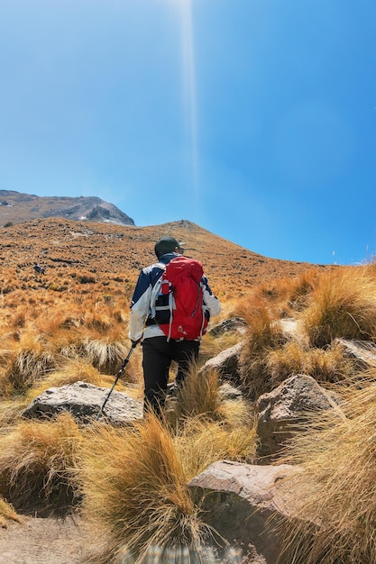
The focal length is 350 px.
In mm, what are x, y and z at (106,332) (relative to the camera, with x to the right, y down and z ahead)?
(-1835, 1152, 7820)

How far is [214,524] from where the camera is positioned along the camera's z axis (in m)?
2.18

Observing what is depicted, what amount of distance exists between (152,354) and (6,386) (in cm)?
326

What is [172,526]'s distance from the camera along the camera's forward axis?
221 cm

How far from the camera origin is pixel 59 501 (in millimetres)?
3250

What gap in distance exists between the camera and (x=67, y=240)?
54.4 metres

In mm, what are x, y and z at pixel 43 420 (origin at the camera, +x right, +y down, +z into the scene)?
(-1682, 1613, 4031)

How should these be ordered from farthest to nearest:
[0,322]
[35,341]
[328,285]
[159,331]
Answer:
[0,322] → [35,341] → [328,285] → [159,331]

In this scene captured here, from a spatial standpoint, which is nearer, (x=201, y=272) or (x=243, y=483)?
(x=243, y=483)

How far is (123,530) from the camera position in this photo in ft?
7.66

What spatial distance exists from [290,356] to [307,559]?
7.94ft

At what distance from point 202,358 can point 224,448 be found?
114 inches

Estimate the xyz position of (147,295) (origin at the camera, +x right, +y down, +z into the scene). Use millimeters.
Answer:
(-466, 161, 3975)

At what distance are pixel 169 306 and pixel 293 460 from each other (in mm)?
1961

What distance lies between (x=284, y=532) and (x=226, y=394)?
7.99ft

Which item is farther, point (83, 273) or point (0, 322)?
point (83, 273)

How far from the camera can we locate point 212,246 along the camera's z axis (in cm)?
7544

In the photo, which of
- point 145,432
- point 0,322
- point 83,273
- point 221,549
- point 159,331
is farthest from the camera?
point 83,273

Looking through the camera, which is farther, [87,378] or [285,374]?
[87,378]

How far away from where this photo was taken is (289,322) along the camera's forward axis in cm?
520

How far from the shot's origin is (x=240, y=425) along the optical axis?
3.71 meters

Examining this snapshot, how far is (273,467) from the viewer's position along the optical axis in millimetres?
2504

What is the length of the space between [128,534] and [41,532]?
0.97 metres
